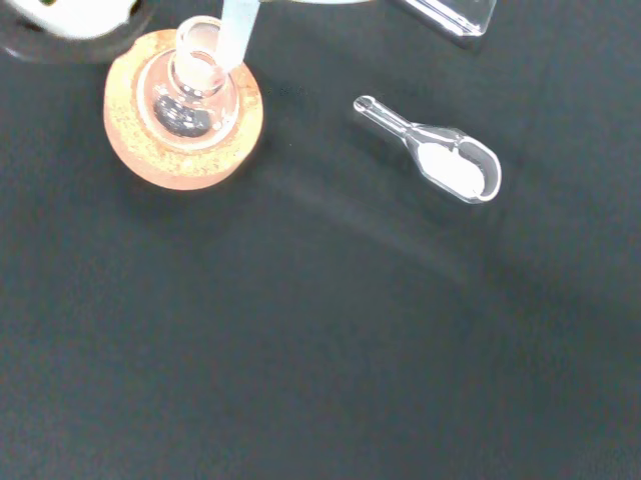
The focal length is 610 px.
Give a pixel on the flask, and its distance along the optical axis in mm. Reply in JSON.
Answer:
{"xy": [196, 88], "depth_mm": 285}

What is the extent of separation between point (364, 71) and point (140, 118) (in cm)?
15.1

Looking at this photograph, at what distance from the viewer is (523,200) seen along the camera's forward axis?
0.416 m

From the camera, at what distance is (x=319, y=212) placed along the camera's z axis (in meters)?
0.360

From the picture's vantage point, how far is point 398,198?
15.00 inches

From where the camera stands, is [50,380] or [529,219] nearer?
[50,380]

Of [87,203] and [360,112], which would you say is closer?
[87,203]

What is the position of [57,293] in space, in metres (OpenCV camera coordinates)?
(-0.130, 0.026, 0.302)

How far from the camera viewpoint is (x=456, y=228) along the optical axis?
0.393 m

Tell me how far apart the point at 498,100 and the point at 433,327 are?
0.167m

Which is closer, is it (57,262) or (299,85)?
(57,262)

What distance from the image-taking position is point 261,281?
0.340 metres

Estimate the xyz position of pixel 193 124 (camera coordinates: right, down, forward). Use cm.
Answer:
(-6.5, -5.9, 30.7)

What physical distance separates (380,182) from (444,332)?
0.330ft

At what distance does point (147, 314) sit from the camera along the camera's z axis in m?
0.315

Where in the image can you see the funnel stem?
(236, 29)

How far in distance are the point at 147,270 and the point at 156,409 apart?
71mm

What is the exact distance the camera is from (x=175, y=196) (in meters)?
0.331

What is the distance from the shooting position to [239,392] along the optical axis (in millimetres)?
325
